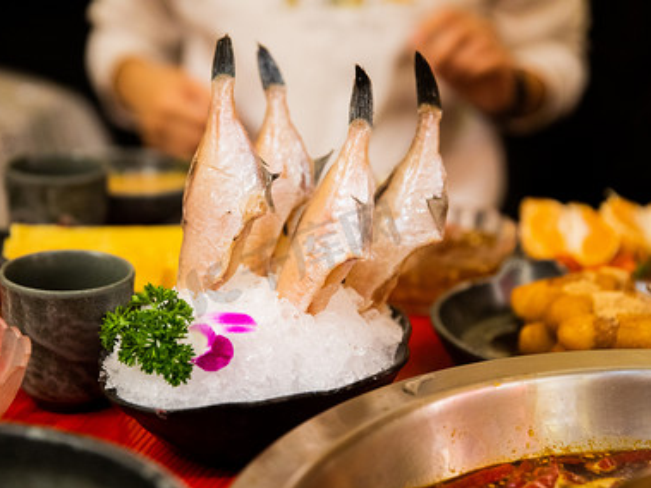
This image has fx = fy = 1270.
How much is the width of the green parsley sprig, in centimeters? 4.8
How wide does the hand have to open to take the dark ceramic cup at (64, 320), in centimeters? 7.4
